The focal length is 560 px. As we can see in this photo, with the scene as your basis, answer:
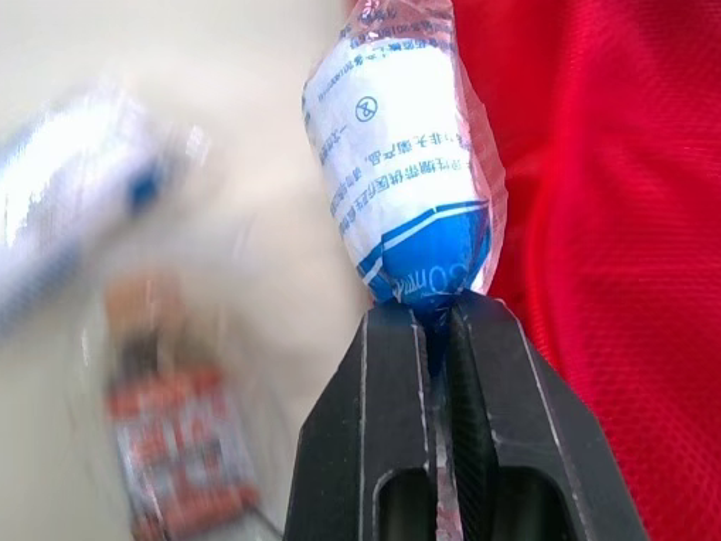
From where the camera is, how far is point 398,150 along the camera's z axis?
8.9cm

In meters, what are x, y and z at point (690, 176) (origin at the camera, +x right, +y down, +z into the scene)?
(0.099, -0.028, 0.164)

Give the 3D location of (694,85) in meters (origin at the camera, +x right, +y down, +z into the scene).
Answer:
(0.109, -0.060, 0.178)

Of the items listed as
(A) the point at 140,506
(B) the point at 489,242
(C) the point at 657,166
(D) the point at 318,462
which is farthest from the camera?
(C) the point at 657,166

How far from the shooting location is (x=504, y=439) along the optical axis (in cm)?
6.0

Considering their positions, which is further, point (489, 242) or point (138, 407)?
point (138, 407)

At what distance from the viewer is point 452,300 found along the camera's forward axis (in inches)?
3.35

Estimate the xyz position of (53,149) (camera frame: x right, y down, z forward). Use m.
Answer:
(-0.081, -0.032, 0.148)

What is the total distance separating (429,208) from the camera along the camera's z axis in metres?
0.086

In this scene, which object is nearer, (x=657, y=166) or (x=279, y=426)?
(x=279, y=426)

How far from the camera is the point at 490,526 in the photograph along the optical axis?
0.061 metres

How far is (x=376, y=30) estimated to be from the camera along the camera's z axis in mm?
97

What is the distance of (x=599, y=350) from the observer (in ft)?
0.457

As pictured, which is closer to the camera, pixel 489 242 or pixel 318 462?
pixel 318 462

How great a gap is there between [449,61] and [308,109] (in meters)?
0.027

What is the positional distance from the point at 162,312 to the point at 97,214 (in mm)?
28

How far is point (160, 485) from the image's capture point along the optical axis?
0.128m

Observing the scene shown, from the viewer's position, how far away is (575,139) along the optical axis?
0.535ft

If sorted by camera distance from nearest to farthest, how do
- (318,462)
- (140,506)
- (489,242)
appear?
(318,462) → (489,242) → (140,506)

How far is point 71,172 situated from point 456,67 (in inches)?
3.94

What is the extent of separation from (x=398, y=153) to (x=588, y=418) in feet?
0.159

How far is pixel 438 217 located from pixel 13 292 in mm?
110
